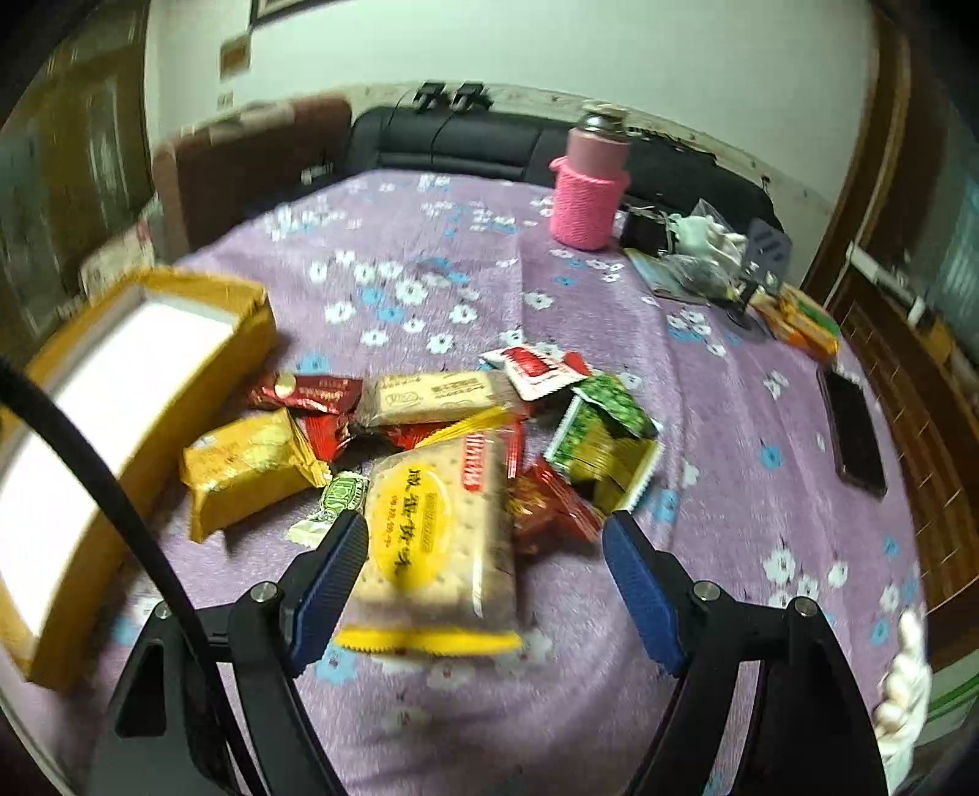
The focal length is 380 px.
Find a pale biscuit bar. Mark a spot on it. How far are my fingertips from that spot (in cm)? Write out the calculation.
Where the fingertips would meet: at (488, 518), depth ~ 12.9 cm
Pale biscuit bar: at (429, 394), depth ~ 20.4 cm
Ahead = object depth - fingertip depth = 20.4 - 12.9 = 7.5 cm
Right of the fingertips ~ -3.2 cm
Down from the fingertips ~ -4.7 cm
Distance = sqrt(ahead**2 + right**2 + down**2) = sqrt(7.5**2 + (-3.2)**2 + (-4.7)**2) = 9.4 cm
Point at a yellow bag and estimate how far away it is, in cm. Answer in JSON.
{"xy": [245, 472], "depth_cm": 14.6}
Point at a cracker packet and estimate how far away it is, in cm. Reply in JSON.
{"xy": [438, 551], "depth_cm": 12.5}
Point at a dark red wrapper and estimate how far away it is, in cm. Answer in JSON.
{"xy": [306, 391], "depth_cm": 20.3}
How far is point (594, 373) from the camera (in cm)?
25.4
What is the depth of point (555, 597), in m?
0.156
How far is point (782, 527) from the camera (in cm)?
18.1
